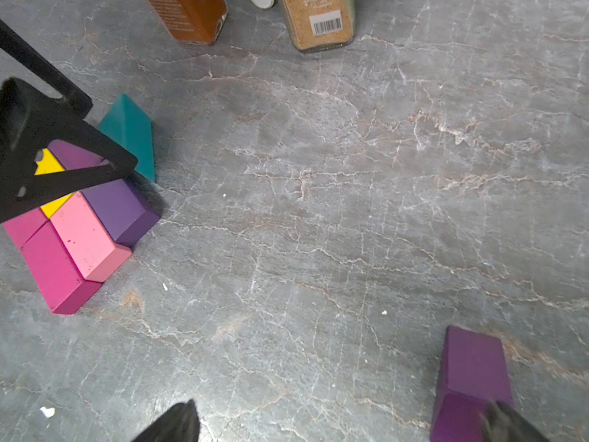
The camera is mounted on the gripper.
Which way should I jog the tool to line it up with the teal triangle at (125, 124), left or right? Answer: left
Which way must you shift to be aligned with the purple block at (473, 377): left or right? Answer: right
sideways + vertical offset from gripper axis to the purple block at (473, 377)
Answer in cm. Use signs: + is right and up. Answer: (6.3, -3.3)
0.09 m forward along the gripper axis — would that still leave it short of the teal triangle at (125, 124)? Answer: Yes
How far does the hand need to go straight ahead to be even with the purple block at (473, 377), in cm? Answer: 4.3
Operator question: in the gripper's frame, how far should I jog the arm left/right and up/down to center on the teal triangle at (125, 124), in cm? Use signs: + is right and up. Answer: (-15.6, 6.0)
